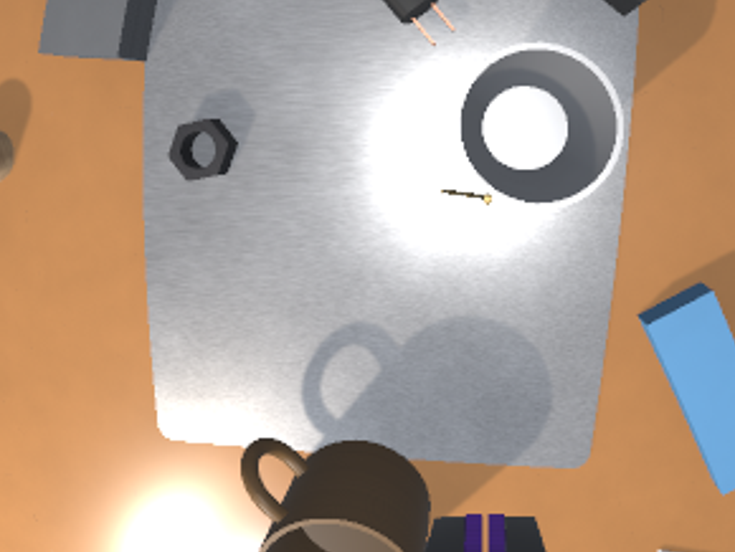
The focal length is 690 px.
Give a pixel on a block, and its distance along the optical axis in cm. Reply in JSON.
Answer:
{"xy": [710, 386], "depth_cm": 35.5}

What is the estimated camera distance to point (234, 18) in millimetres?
374

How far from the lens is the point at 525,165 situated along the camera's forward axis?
0.365m

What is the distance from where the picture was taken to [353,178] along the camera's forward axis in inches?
15.10

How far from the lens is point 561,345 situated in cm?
38.5

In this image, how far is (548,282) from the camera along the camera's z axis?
0.379 m

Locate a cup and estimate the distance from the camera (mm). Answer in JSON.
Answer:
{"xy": [538, 125], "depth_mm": 359}

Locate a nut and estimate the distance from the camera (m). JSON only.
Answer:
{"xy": [186, 150], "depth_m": 0.385}

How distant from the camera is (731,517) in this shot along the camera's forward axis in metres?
0.392

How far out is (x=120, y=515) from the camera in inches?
17.91
